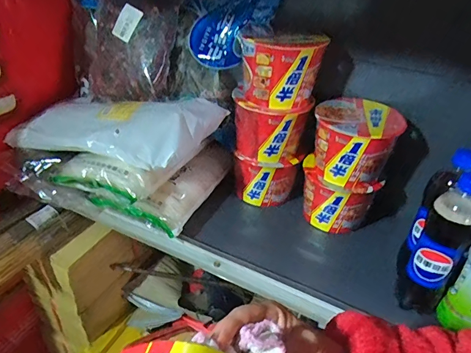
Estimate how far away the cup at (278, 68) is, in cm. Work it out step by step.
Opposite edges: (239, 42), (330, 42)
Real size ≈ 15.5 cm
Size in pixels = 330 − 239 = 91 px
Focal length ≈ 400 px
Depth = focal length × real size / size in pixels = 400 × 15.5 / 91 = 68.1 cm
